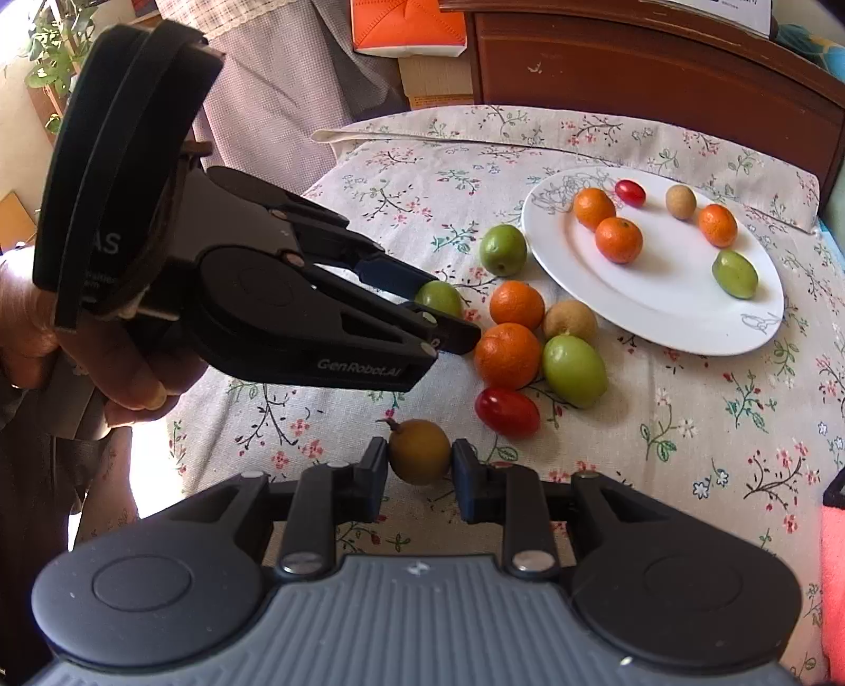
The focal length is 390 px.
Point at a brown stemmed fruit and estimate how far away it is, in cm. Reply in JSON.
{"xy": [420, 451], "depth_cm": 12.8}
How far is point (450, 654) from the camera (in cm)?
3.9
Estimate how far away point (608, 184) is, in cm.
27.4
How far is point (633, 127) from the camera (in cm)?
29.4
